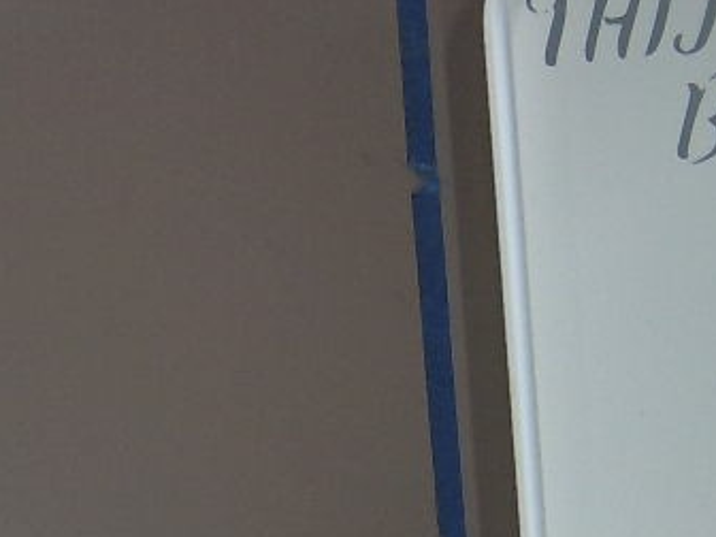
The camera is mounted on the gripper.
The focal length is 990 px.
3D distance between the spot at pixel (x=401, y=158) and the spot at pixel (x=73, y=371) - 5.5 inches
estimated 3D distance, the spot at pixel (x=369, y=7) to the spot at pixel (x=184, y=171) - 3.4 inches
depth at the spot at pixel (x=175, y=24) - 13.6 inches
distance from camera to the spot at pixel (x=369, y=7) - 13.8 inches
range to the spot at pixel (x=22, y=165) - 13.5 inches
d(the spot at pixel (x=175, y=24), the spot at pixel (x=22, y=165)) - 2.9 inches
depth of the spot at pixel (x=73, y=371) - 13.7 inches
